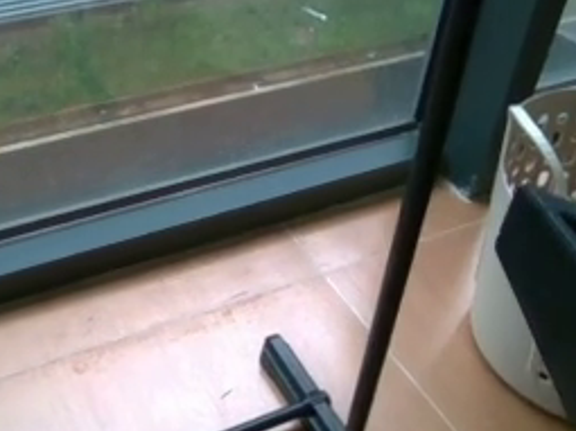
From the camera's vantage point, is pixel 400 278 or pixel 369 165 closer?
pixel 400 278

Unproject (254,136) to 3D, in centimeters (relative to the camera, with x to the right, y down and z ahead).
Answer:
(-6.2, -13.5, 126.9)

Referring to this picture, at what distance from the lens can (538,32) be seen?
47.03 inches

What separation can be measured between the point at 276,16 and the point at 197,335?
49.8 centimetres

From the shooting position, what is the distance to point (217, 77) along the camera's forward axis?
3.794ft

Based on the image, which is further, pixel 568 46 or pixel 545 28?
pixel 568 46

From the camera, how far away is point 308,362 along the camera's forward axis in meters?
1.059

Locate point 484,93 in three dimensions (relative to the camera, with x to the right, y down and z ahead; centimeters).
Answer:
(31.9, -20.2, 129.2)

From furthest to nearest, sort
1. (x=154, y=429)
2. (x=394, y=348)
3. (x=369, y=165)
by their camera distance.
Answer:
(x=369, y=165) → (x=394, y=348) → (x=154, y=429)

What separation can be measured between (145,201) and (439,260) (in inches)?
19.42

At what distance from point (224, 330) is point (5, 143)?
423 millimetres

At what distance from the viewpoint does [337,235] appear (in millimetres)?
1284

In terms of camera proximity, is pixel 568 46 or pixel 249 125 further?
pixel 568 46

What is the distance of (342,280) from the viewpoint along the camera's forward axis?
3.922ft

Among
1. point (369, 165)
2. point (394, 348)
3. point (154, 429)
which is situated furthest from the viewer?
point (369, 165)

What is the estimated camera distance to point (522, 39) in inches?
47.16

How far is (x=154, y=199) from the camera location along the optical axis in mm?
1211

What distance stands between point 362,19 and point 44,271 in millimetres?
652

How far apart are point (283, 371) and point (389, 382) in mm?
154

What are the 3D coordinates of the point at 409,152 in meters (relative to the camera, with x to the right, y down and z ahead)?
(0.213, -0.113, 1.383)

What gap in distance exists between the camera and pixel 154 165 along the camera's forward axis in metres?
1.196

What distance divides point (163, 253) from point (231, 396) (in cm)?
29.4

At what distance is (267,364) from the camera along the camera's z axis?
103.0cm
